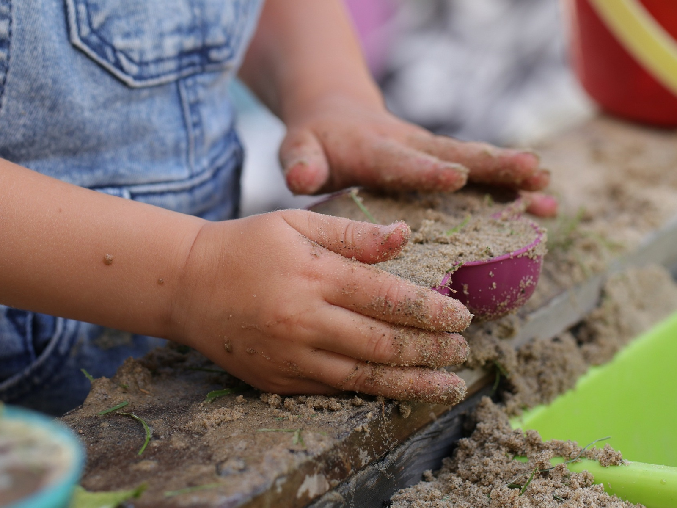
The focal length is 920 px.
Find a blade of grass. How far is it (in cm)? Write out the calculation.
Position in the image: (191, 490)
Endpoints: (164, 494), (221, 484)
Apparent size = √((221 − 164)² + (494 − 484)²) = 58 px
Actual size ≈ 2.1 cm
Depth = focal length × actual size ÷ apparent size = 920 × 2.1 ÷ 58 = 33.3 cm
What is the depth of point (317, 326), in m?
0.372
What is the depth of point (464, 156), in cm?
47.6
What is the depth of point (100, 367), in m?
0.492
